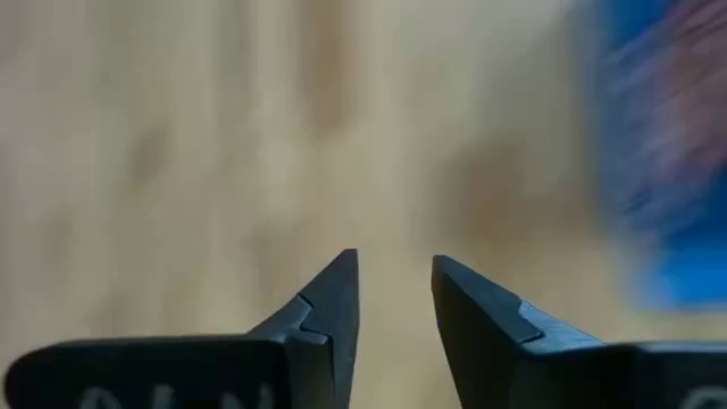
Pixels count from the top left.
Aiming the tool tip at the blue basket located at (665, 170) without moving forward requires 12.2 cm right and 1.2 cm up.
To be level with the blue basket located at (665, 170), the gripper must still advance 6.5 cm.
